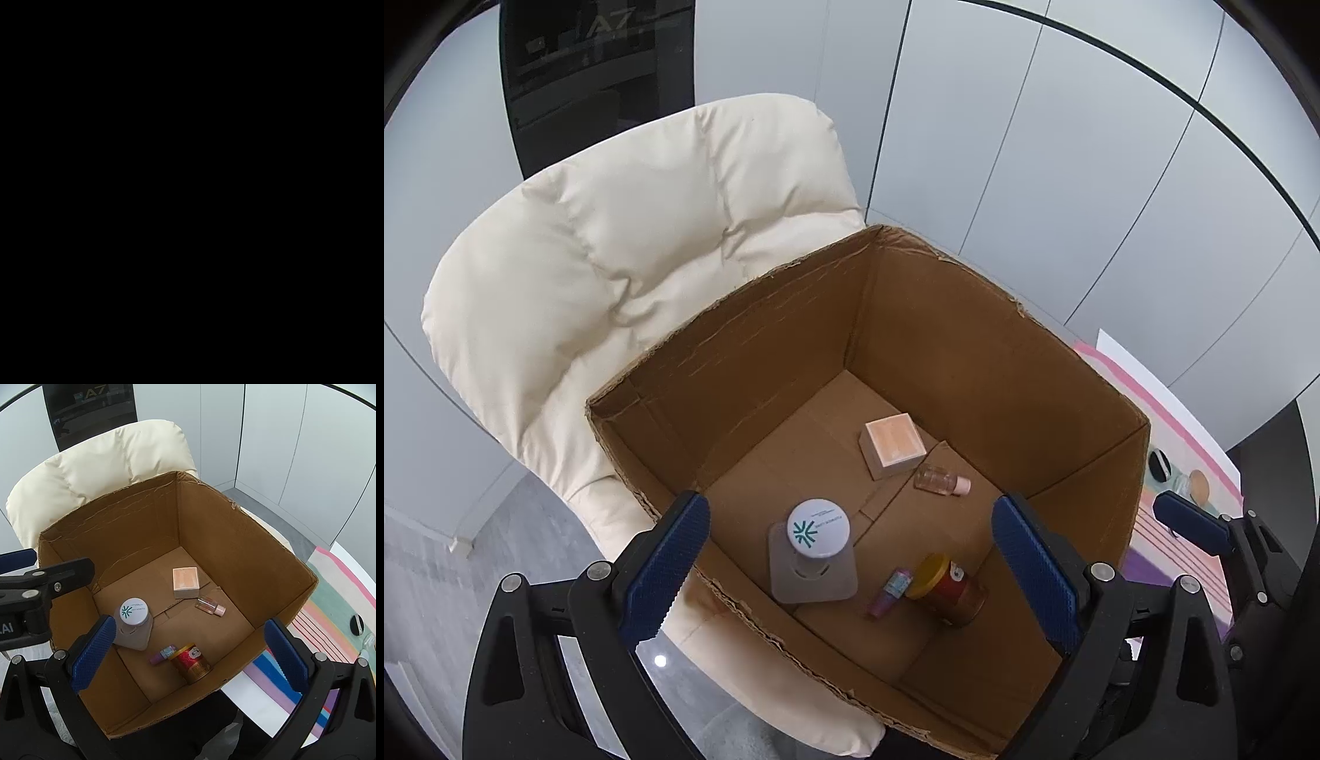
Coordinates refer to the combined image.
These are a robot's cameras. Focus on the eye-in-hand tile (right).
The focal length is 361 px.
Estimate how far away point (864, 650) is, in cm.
28.7
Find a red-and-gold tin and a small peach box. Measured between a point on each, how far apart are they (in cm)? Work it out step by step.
Red-and-gold tin: pixel (949, 588), depth ≈ 28.6 cm
Small peach box: pixel (891, 443), depth ≈ 36.1 cm
Difference in the image plane ≈ 13.6 cm
Depth difference = 36.1 - 28.6 = 7.5 cm
Total distance = sqrt(difference in the image plane^2 + depth difference^2) = sqrt(13.6^2 + 7.5^2) = 15.5 cm
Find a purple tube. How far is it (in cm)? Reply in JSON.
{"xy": [889, 592], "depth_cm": 30.8}
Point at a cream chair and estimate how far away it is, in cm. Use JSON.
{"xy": [619, 263], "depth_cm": 27.4}
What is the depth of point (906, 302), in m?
0.33
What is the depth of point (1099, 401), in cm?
24.6
